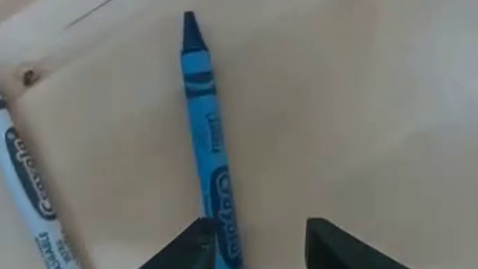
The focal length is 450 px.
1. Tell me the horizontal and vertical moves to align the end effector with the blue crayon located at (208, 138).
1.4 cm left, 2.1 cm up
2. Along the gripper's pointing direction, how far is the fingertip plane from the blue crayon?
1.7 cm
